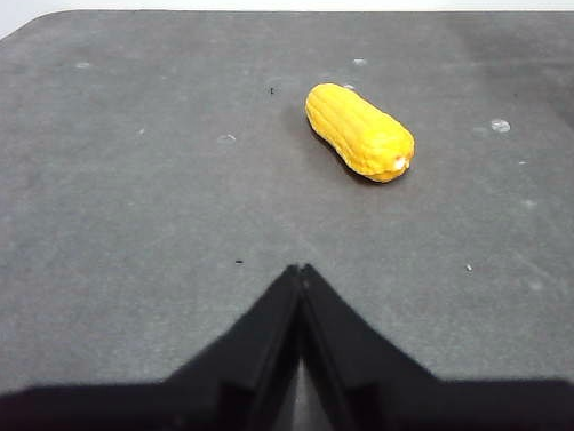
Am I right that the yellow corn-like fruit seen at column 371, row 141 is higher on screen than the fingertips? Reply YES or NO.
YES

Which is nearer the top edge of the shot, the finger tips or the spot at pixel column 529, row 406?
the finger tips

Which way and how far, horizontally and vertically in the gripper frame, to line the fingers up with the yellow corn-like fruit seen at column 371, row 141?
right: 0.049 metres / down: 0.031 metres

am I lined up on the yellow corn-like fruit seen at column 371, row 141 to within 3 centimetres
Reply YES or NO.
NO

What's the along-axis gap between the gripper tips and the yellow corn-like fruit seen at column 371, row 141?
0.238 metres

